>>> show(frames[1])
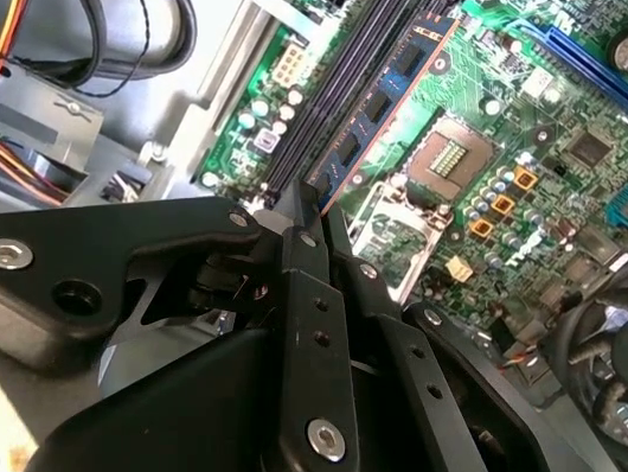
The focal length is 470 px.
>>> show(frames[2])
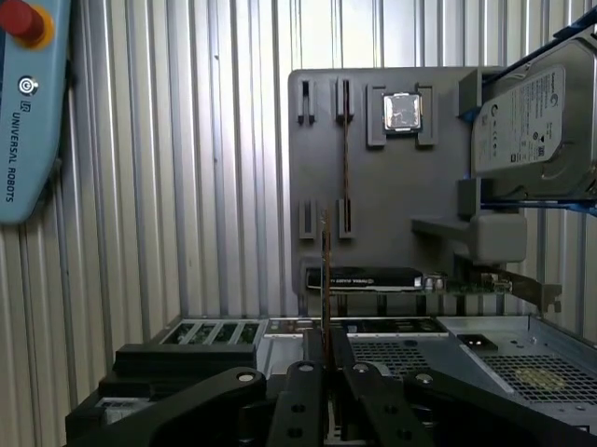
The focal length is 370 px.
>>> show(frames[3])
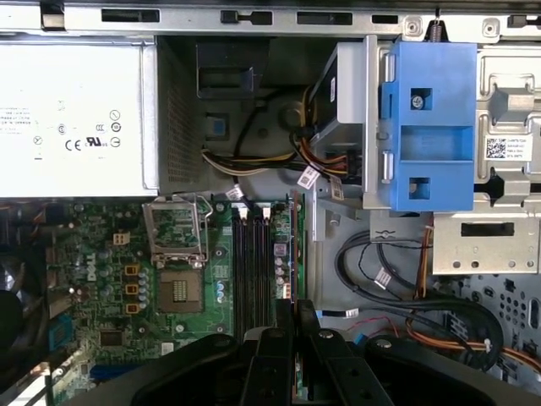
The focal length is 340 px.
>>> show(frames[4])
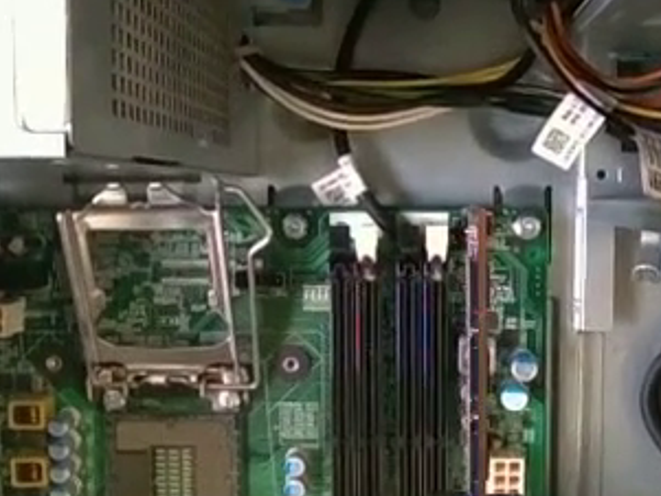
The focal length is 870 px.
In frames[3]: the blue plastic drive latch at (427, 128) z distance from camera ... 16.3 cm
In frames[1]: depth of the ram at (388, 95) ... 15.1 cm
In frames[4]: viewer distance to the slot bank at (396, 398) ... 26.8 cm
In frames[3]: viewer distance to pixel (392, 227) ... 27.7 cm
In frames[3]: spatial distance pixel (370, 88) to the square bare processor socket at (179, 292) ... 24.8 cm
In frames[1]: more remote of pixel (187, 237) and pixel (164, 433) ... Pixel (187, 237)
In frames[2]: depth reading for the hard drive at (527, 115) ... 26.0 cm
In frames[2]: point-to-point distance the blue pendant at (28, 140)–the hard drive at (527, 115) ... 40.5 cm
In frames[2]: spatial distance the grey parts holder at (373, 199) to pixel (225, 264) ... 15.6 cm
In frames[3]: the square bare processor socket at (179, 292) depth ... 31.8 cm
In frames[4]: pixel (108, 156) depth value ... 15.0 cm
